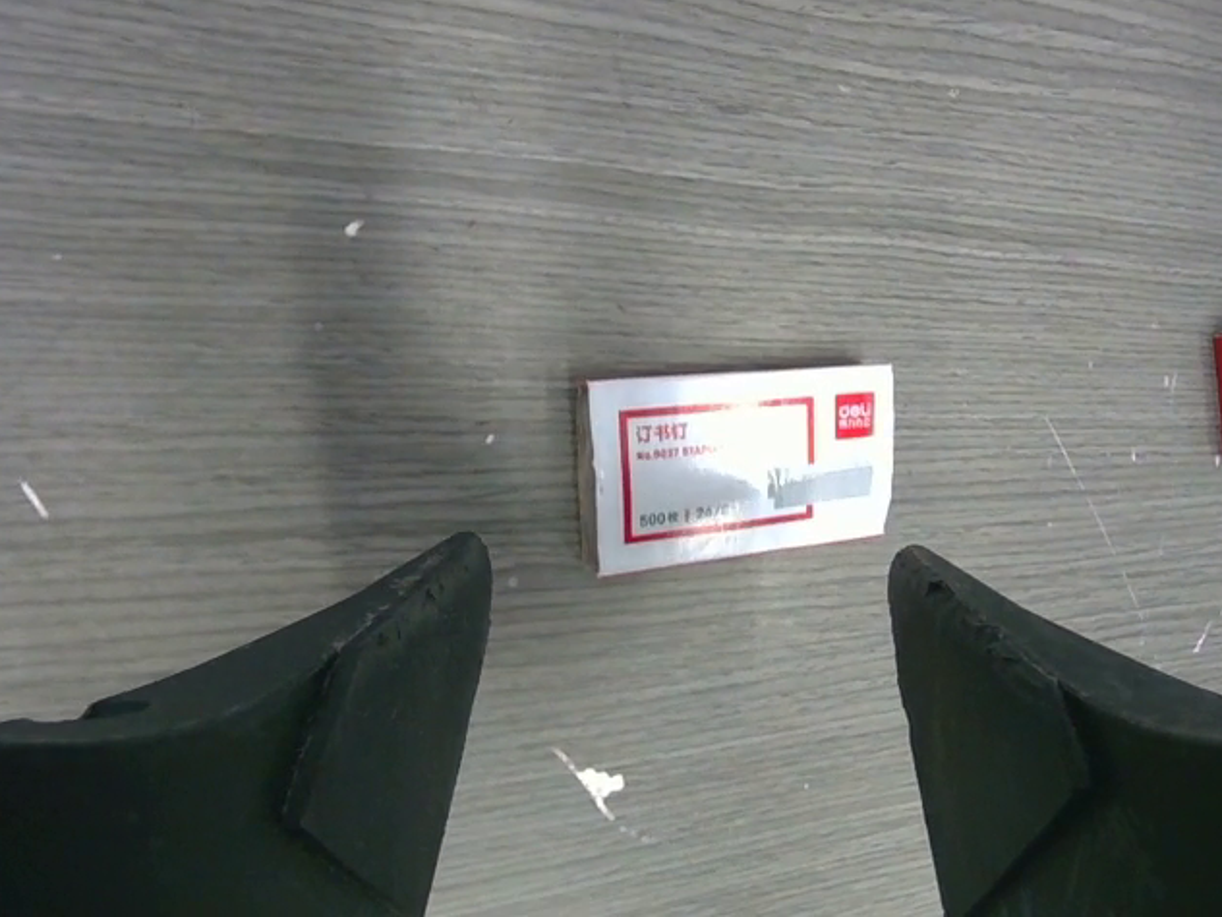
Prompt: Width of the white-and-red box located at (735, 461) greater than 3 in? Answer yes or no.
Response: No.

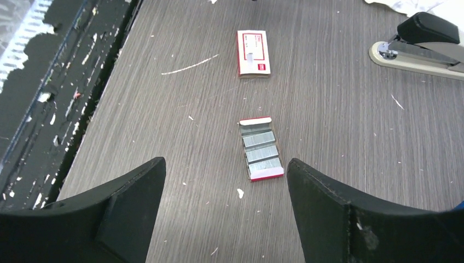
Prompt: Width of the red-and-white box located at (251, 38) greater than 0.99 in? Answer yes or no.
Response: Yes.

